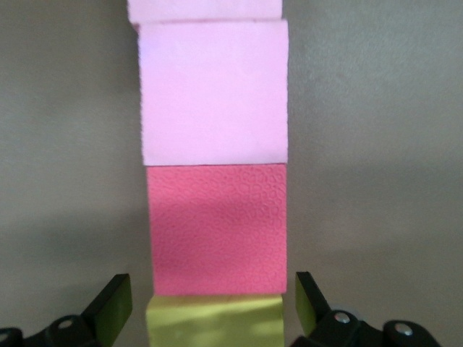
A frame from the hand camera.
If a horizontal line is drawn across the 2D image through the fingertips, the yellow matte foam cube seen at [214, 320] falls below it.
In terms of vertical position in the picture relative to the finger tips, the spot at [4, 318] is further down.
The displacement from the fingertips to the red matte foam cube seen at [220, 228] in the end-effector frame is 0.5 cm right, 3.9 cm up and 3.3 cm back.
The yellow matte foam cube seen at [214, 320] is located 3.5 cm from the end effector's fingertips.
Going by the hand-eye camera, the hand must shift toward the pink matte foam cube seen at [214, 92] up.
